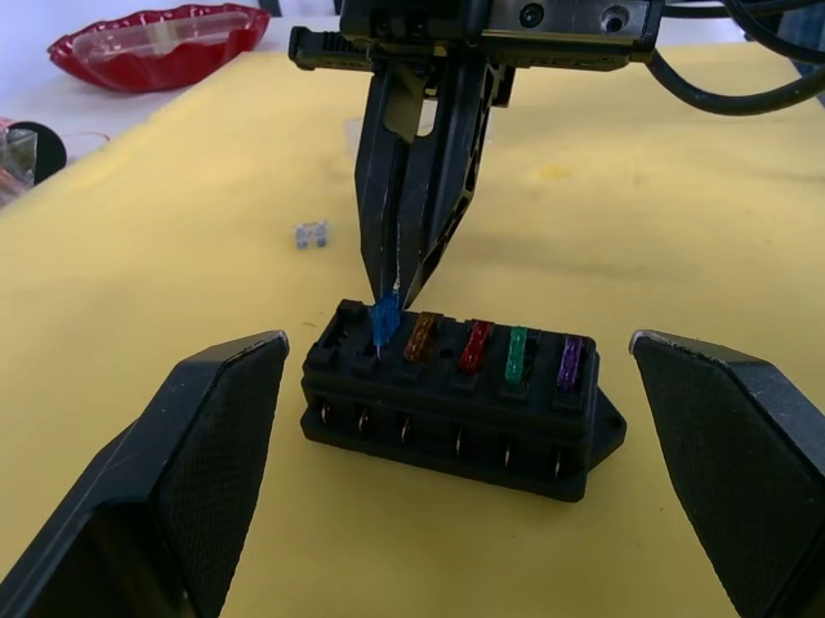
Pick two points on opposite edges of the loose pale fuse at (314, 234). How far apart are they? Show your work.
Actual size ≈ 1.7 cm
Edges: (295, 236), (328, 233)
Size in the image = √((328 − 295)² + (236 − 233)²) = 33 px
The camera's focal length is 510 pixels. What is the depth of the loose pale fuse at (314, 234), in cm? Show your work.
Distance from the camera = focal length × actual size ÷ size in the image = 510 × 1.7 ÷ 33 = 26.3 cm
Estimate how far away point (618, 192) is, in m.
0.278
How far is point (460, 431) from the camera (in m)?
0.149
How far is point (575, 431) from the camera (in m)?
0.137
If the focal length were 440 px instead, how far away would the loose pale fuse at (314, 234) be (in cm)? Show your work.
Distance from the camera = focal length × actual size ÷ size in the image = 440 × 1.7 ÷ 33 = 22.7 cm
